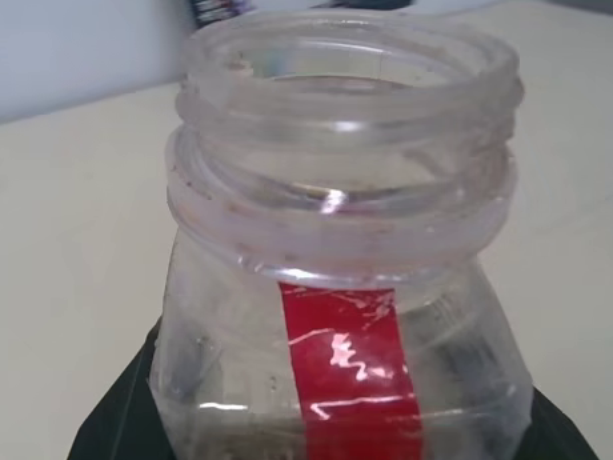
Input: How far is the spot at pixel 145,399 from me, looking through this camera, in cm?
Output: roughly 6.6 centimetres
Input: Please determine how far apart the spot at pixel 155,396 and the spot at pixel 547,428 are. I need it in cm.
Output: roughly 5.0 centimetres
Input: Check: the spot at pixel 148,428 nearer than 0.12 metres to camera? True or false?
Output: true
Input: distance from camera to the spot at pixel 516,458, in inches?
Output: roughly 2.5 inches
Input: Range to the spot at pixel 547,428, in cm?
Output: roughly 6.7 centimetres
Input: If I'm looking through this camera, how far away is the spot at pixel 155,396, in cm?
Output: roughly 6.6 centimetres
